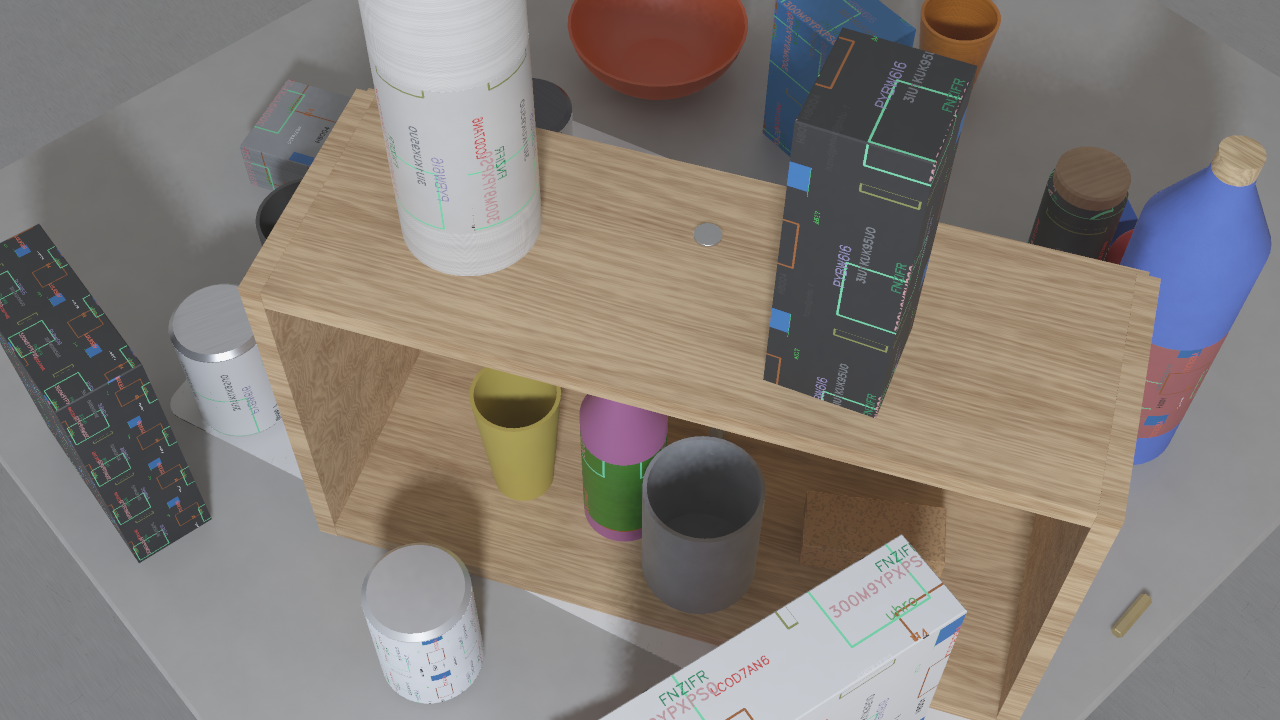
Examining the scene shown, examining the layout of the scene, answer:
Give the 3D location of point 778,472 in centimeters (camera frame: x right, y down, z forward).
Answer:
(10.7, 8.7, 118.6)

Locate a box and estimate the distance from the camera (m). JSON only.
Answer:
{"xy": [290, 134], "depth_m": 1.345}

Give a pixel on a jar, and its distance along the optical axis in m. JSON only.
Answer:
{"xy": [1082, 203], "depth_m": 1.197}

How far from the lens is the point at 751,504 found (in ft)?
3.609

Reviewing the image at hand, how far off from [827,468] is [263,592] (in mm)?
438

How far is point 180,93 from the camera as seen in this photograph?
1.444 metres

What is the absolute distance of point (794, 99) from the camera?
1342 mm

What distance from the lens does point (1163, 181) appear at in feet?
4.542

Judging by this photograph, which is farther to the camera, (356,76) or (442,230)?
(356,76)

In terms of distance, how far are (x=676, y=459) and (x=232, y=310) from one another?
357 mm

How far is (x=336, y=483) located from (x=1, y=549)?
1.064 metres

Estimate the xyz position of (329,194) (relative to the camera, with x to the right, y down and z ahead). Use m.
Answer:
(-0.197, -0.105, 0.971)

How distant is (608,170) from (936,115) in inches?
12.20

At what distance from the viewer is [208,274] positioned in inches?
51.87

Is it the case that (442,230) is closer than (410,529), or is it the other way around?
(442,230)

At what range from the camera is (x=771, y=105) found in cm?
137.8

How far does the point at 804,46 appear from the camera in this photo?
4.223 ft

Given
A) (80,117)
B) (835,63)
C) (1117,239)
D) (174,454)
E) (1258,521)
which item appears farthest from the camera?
(80,117)

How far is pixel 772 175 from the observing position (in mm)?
1387
